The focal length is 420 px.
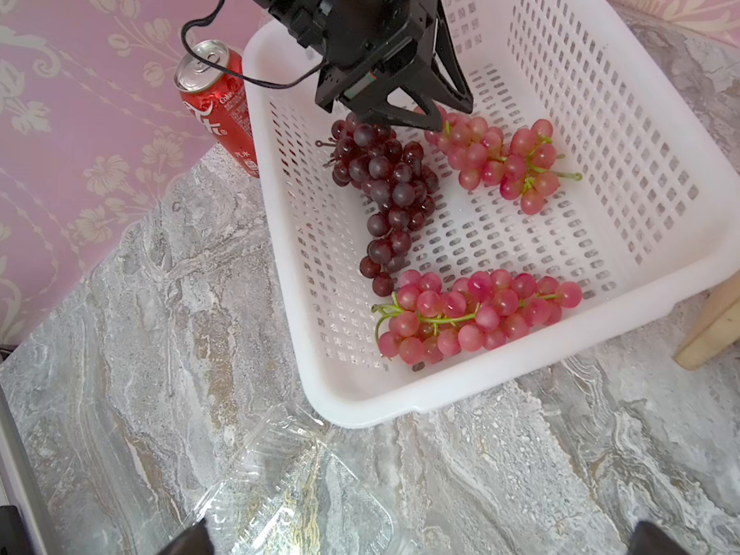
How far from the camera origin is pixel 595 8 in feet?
0.93

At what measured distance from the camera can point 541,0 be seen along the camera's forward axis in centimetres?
34.6

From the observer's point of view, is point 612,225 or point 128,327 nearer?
point 612,225

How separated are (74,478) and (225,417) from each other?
16.5 cm

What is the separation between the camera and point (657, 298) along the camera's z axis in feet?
0.66

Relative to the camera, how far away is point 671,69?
367 mm

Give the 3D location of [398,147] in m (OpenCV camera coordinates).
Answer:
(0.027, -0.105, 0.378)

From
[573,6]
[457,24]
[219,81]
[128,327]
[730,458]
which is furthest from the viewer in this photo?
[128,327]

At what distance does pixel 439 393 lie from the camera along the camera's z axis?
222 mm

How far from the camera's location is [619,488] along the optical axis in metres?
0.26

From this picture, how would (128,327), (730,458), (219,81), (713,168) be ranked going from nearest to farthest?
1. (713,168)
2. (730,458)
3. (219,81)
4. (128,327)

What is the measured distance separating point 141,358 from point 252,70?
280 millimetres

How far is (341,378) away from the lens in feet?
0.86

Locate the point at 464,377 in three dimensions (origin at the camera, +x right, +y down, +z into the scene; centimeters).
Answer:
(5.2, 5.0, 21.9)

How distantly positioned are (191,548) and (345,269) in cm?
26.7

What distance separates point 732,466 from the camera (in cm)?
24.1

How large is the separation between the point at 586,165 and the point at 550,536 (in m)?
0.26

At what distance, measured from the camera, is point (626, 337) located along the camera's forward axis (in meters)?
0.29

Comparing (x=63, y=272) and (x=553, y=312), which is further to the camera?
(x=63, y=272)

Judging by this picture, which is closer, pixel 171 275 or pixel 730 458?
pixel 730 458

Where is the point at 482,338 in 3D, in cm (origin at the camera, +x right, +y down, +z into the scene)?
(8.1, 4.0, 29.0)

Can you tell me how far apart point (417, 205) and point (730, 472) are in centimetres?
28.5

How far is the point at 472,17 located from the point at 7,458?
618 millimetres
